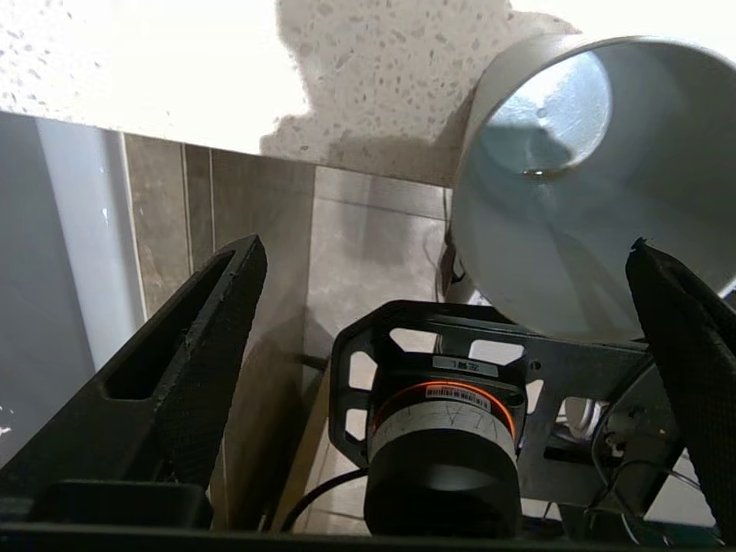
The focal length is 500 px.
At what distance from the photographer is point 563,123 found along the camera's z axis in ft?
0.686

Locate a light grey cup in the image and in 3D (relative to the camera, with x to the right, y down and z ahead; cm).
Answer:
(629, 168), at (9.9, -4.1, 18.1)

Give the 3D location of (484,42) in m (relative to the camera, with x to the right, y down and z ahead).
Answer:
(0.048, -0.095, 0.200)

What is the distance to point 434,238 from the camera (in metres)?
1.235

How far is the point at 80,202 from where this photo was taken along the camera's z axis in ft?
1.795

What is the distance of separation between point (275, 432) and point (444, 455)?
1125 millimetres

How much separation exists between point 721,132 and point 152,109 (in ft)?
0.739

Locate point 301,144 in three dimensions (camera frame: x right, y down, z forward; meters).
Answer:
(-0.030, -0.061, 0.234)

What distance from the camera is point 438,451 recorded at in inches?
10.02

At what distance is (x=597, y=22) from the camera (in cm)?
19.0

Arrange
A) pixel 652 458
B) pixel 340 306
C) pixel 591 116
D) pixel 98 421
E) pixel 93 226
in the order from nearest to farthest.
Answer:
pixel 98 421
pixel 591 116
pixel 652 458
pixel 93 226
pixel 340 306

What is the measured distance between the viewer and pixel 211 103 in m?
0.231

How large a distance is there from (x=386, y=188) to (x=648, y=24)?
100.6 cm

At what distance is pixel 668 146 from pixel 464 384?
0.583 ft

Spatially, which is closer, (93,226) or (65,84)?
(65,84)

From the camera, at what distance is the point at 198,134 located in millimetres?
240

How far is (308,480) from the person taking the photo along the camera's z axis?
1.110m

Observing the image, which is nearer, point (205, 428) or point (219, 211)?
point (205, 428)
